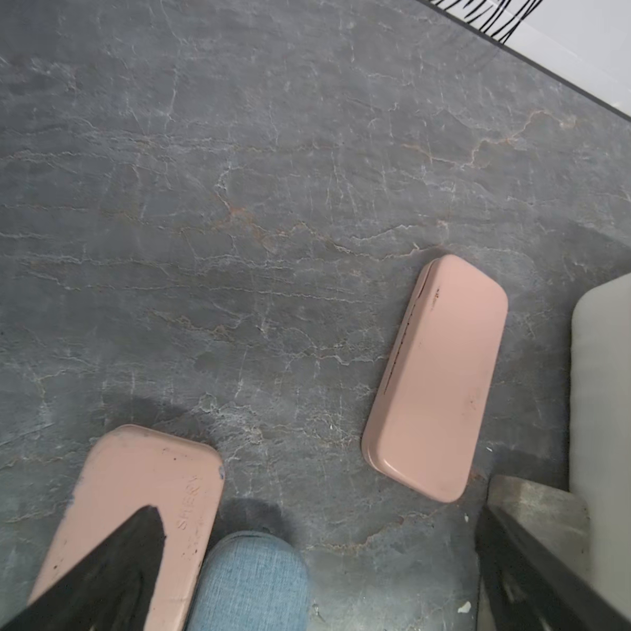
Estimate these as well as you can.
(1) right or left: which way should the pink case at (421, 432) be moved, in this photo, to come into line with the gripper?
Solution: left
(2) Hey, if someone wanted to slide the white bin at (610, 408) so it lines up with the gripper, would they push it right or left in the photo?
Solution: left
